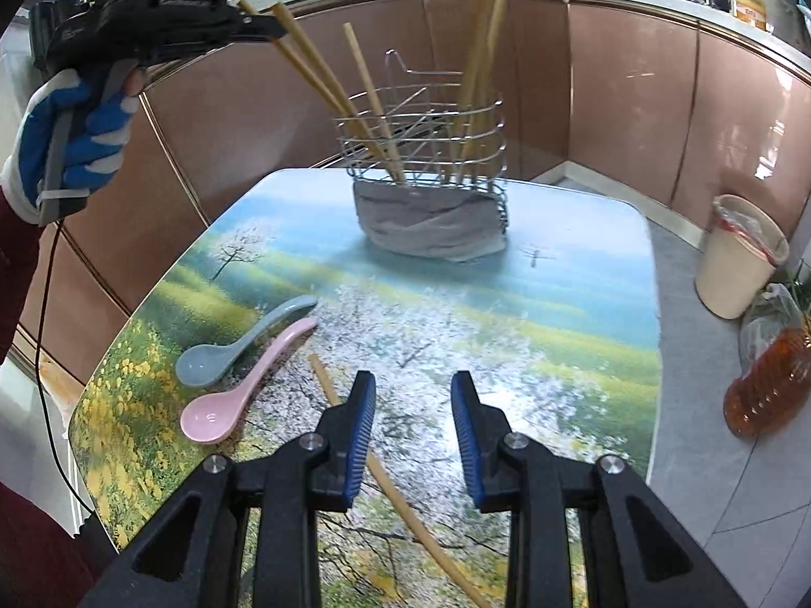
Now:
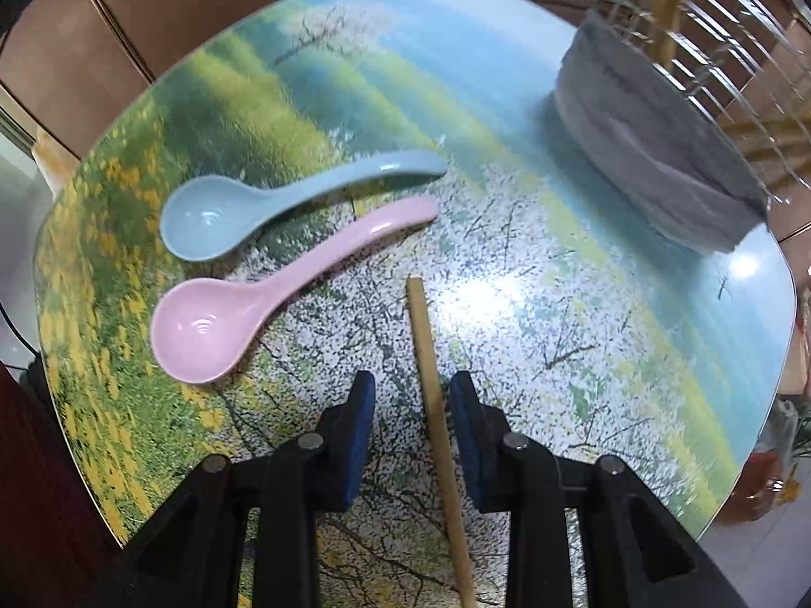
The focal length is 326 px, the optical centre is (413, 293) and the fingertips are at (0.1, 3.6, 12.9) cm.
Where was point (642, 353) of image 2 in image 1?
[471, 330]
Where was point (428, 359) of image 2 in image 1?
[331, 392]
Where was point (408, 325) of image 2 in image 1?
[317, 380]
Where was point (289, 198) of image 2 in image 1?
[242, 344]
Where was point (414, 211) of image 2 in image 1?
[305, 323]
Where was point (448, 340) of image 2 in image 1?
[340, 378]
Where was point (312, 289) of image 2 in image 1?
[266, 384]
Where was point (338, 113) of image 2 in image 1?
[256, 295]
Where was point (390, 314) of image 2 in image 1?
[307, 379]
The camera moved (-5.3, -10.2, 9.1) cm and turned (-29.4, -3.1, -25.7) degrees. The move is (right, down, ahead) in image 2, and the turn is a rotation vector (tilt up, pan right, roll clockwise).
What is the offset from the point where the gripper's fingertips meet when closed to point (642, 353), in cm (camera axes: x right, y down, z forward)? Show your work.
Same point in image 1: (471, 330)
Lens distortion: large, but it has little effect on this depth
Corrected for the turn = (471, 330) rotated by (29.4, 3.1, 25.7) degrees = (509, 189)
Parallax in y = 189 - 353 = -164 px
Pixels from centre = 189 - 293 = -104 px
Depth = (focal length * move down - pixels from centre * move ahead) / parallax = (326 * (-10.2) - (-104) * 9.1) / (-164) = (-3325.2 - (-946.4)) / (-164) = -2378.8 / (-164) = 14.5 cm
Right of the camera ≈ 12.7 cm
Down from the camera ≈ 3.3 cm
Offset = (right, down, depth) - fingertips = (12.7, 3.3, 14.5) - (0.1, 3.6, 12.9) = (12.6, -0.3, 1.6) cm
Is that point where the fingertips would close? no
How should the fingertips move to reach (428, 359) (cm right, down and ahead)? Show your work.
Same point in image 1: (331, 392)
Lens distortion: small
Corrected for the turn = (331, 392) rotated by (29.4, 3.1, 25.7) degrees = (352, 185)
Parallax in y = 185 - 359 = -174 px
Pixels from centre = 185 - 293 = -108 px
Depth = (focal length * move down - pixels from centre * move ahead) / parallax = (326 * (-10.2) - (-108) * 9.1) / (-174) = (-3325.2 - (-982.8)) / (-174) = -2342.4 / (-174) = 13.5 cm
Right of the camera = (x - centre x) * depth / focal length = (428 - 413) * 13.5 / 326 = 0.6 cm
Down from the camera = (y - centre y) * depth / focal length = (359 - 293) * 13.5 / 326 = 2.7 cm
Offset = (right, down, depth) - fingertips = (0.6, 2.7, 13.5) - (0.1, 3.6, 12.9) = (0.5, -0.9, 0.6) cm
Is that point where the fingertips would close? maybe
